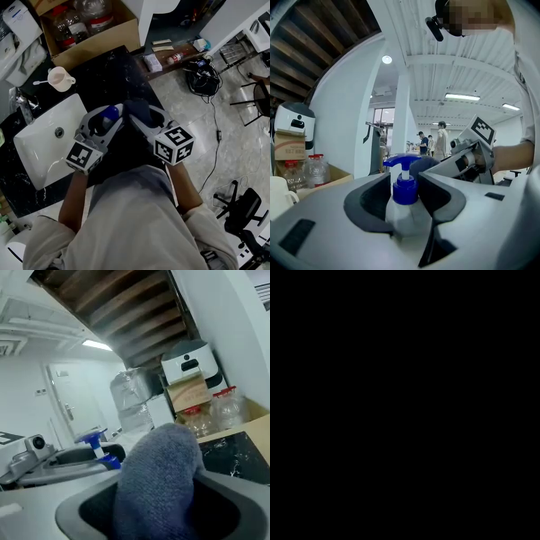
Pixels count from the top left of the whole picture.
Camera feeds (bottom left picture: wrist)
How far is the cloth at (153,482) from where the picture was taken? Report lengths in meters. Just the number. 0.066
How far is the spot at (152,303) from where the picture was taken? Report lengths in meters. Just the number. 1.541
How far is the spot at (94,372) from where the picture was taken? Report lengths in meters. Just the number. 3.544
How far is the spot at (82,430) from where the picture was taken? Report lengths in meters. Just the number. 2.750
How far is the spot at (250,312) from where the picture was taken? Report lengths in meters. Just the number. 0.361
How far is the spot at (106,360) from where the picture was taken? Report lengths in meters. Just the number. 4.089
